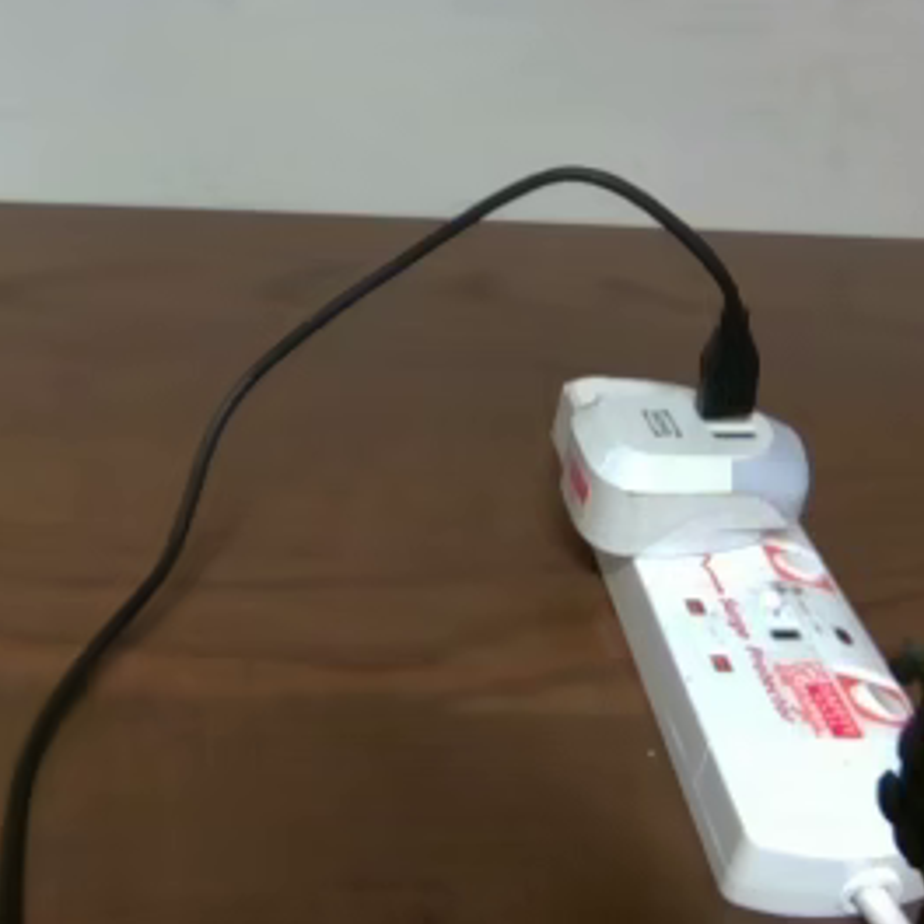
A curtain is lowered over the photo from its top edge. Which of the socket or the black plug gets covered first?
The black plug
Suppose the picture is shown in a mirror. Does the black plug then appear on the left?
Yes
Scanning this photo from top to bottom, which do you reach first, the socket or the black plug?
The black plug
